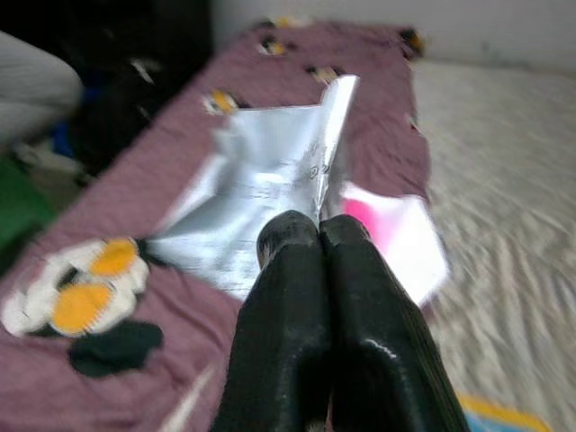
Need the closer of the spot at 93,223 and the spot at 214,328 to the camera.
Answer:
Closer: the spot at 214,328
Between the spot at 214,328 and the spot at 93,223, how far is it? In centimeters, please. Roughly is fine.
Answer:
Roughly 29cm in a straight line.
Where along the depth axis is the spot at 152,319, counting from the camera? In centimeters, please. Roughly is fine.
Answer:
Roughly 43cm.
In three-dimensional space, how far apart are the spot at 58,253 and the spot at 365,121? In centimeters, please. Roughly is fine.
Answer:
~65cm
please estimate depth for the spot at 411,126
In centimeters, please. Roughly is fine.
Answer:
Roughly 83cm from the viewpoint.
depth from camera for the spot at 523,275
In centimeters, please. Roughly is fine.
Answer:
Close to 53cm.
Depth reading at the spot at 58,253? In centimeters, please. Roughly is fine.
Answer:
Its depth is about 53cm.
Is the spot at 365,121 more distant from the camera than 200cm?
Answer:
no
